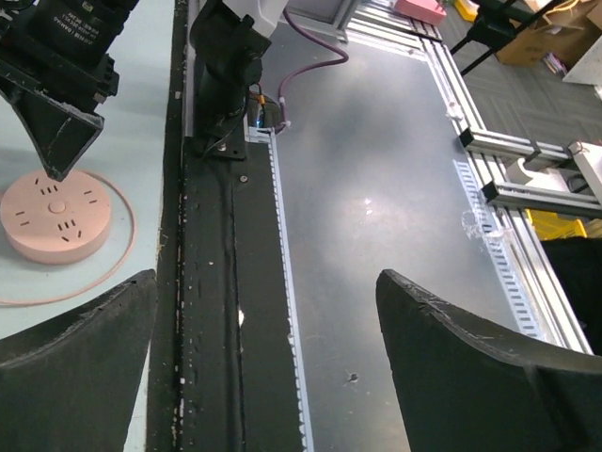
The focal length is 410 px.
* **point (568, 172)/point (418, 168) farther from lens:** point (568, 172)
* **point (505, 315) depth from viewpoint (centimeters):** 59.0
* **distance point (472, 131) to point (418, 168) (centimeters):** 16.7
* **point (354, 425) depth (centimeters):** 42.3
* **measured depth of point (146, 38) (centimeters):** 60.1
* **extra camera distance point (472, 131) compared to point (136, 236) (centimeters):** 33.2
